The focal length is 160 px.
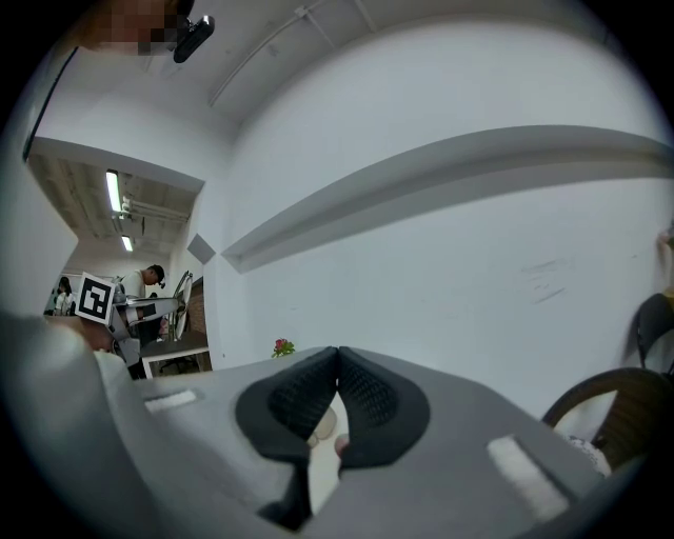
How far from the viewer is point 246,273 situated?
1.116 meters

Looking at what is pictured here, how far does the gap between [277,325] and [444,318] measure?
2.805 ft

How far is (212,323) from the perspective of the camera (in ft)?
3.350

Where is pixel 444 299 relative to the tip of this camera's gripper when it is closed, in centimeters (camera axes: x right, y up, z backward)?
(37.4, -5.4, -37.2)

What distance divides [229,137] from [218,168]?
553 mm

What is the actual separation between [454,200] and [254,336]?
137.7 centimetres

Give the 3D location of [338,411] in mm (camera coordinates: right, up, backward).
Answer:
(2, -510, -453)

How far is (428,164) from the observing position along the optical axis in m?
0.476

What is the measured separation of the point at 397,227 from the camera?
58.5cm

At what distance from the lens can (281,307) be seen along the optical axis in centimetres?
87.7

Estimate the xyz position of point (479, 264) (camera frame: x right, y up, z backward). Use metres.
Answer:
(0.474, 0.012, -0.427)

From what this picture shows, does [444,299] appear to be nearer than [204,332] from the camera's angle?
Yes

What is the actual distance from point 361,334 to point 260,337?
746 millimetres

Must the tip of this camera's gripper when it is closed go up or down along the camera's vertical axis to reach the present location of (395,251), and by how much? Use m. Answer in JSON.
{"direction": "up", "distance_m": 0.119}

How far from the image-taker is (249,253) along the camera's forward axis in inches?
44.13

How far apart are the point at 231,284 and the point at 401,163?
130.6 centimetres

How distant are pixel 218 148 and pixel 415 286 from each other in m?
2.057

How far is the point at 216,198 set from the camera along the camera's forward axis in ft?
3.541

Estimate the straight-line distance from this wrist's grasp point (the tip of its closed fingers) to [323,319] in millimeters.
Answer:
644

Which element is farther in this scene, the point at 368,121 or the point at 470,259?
the point at 368,121

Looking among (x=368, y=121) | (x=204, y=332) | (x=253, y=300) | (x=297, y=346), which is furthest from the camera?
(x=204, y=332)

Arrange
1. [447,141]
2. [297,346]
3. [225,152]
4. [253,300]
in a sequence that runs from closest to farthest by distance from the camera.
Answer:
[447,141], [297,346], [253,300], [225,152]

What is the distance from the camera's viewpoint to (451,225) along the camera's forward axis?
0.484 metres

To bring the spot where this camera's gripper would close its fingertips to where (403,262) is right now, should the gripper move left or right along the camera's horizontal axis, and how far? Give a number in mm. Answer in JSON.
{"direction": "right", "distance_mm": 252}

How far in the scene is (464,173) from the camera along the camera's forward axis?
45.6 centimetres

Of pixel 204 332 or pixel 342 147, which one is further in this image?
pixel 204 332

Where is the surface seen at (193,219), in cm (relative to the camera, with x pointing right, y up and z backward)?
(-127.5, 43.2, -107.9)
